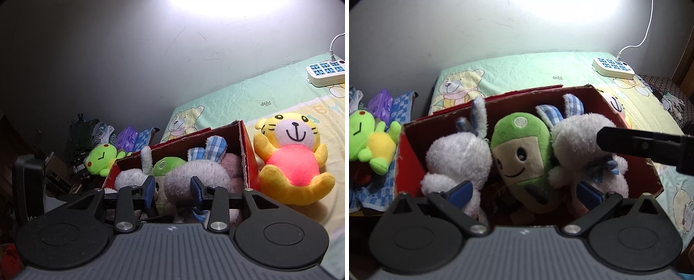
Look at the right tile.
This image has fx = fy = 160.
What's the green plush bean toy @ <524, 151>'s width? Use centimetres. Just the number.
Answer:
6.3
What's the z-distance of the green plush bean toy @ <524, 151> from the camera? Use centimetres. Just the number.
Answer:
17.3
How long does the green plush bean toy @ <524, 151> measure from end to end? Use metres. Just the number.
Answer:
0.123
